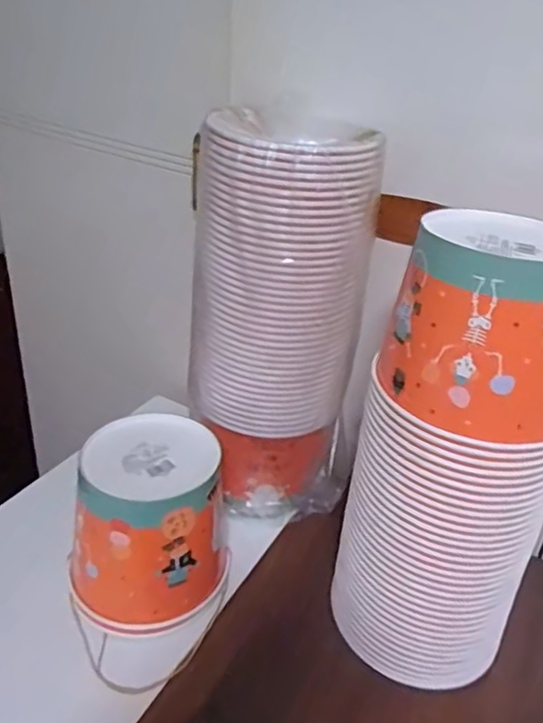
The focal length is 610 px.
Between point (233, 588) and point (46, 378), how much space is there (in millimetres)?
684

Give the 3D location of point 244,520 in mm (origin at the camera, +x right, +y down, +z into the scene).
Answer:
(-31, 181, 717)

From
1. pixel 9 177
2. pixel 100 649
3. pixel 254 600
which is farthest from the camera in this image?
pixel 9 177

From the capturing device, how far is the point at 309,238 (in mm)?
531

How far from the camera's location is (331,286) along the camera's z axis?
1.867 ft

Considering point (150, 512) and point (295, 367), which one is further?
point (295, 367)

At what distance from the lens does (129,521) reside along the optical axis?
21.30 inches

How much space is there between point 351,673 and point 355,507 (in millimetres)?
149

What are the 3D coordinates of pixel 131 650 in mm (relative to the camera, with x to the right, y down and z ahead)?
(-126, 259, 575)

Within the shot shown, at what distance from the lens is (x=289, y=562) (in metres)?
0.681

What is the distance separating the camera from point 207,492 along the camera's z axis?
1.856ft

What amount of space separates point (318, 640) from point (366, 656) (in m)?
0.046

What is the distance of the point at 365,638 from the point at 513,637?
155 millimetres

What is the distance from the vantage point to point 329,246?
0.544 metres

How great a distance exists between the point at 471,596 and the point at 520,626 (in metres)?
0.125

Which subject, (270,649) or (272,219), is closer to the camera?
(272,219)

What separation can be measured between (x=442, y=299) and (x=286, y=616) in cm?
36.9

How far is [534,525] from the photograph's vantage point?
525 millimetres

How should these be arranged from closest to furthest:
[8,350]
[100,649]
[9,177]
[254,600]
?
1. [100,649]
2. [254,600]
3. [9,177]
4. [8,350]

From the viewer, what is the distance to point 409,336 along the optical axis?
0.456 meters

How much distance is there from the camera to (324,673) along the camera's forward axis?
57.3 cm

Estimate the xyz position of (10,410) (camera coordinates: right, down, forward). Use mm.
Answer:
(-515, 94, 1221)

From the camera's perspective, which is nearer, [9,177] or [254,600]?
[254,600]
